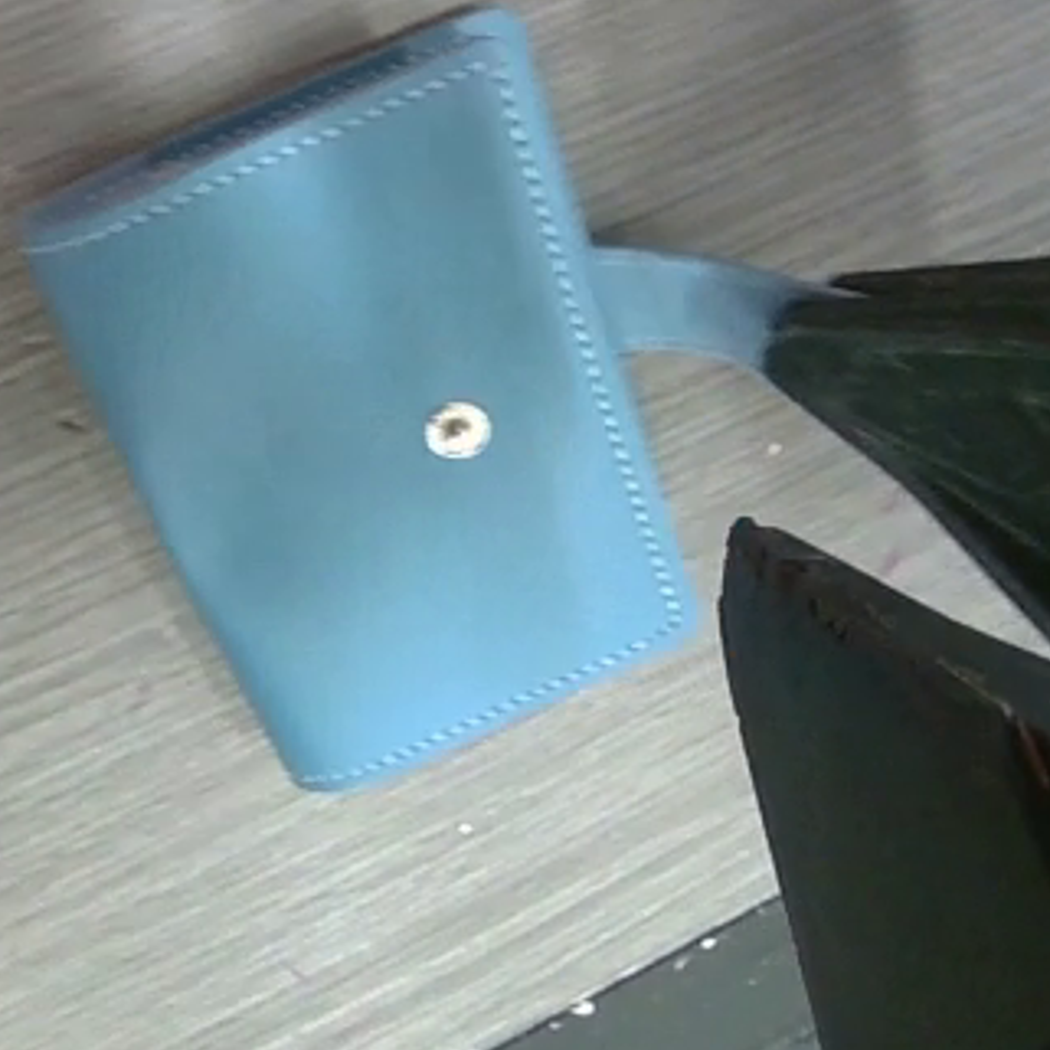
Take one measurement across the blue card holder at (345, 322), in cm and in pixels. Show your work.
True size ≈ 9.5 cm
Edge pixels: (154, 519), (700, 258)
Size in the image = √((700 − 154)² + (519 − 258)²) = 605 px
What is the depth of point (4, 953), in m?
0.222
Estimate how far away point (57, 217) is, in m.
0.176
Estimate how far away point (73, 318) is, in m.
0.175
